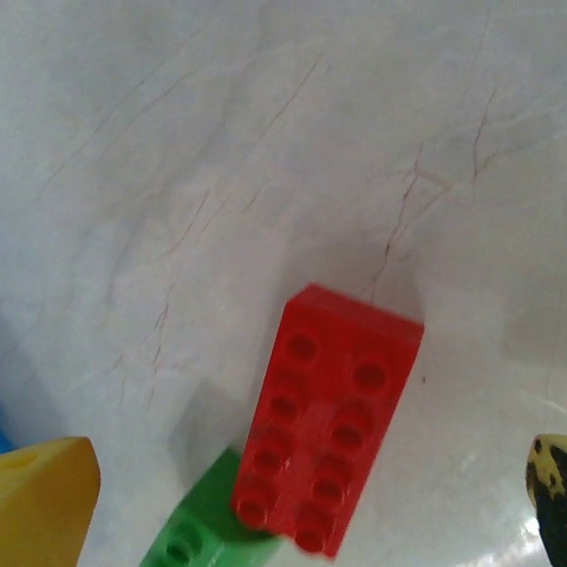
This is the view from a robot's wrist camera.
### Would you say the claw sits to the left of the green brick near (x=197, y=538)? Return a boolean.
False

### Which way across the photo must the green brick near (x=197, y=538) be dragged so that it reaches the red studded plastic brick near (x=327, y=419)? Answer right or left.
Right.

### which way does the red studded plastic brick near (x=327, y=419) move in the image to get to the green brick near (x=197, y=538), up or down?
Down.

